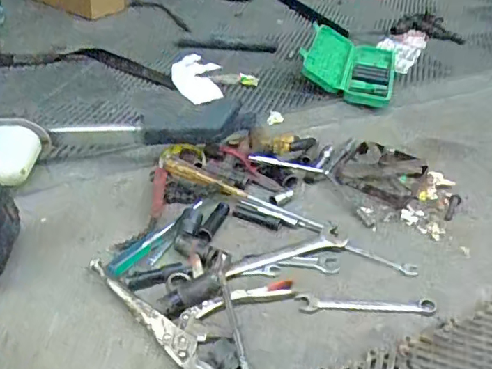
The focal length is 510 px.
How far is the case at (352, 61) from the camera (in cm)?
122.0
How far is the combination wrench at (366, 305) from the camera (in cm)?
67.2
